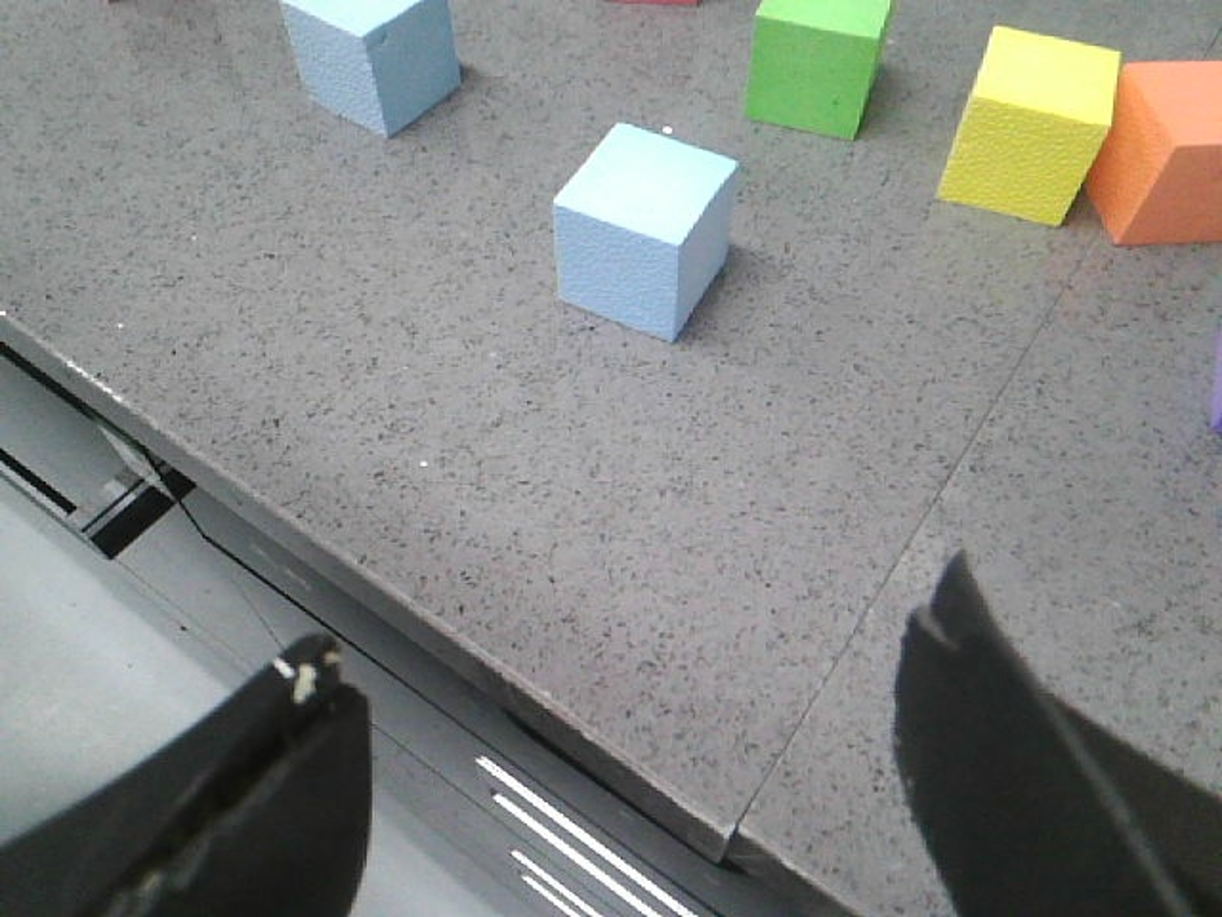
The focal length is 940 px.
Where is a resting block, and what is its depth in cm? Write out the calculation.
Pixel: (642, 211)
Opposite edges: (608, 317), (672, 139)
Size in the image = sqrt((672 - 608)^2 + (317 - 139)^2) = 189 px
Real size: about 8.2 cm
Distance = focal length * real size / size in the image = 940 * 8.2 / 189 = 40.8 cm
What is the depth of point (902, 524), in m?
0.368
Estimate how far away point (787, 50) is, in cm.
47.6
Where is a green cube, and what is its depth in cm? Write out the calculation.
Pixel: (816, 48)
Opposite edges: (754, 46), (875, 71)
Size in the image = sqrt((875 - 754)^2 + (71 - 46)^2) = 124 px
Real size: about 6.2 cm
Distance = focal length * real size / size in the image = 940 * 6.2 / 124 = 47.0 cm
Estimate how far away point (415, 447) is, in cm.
39.0
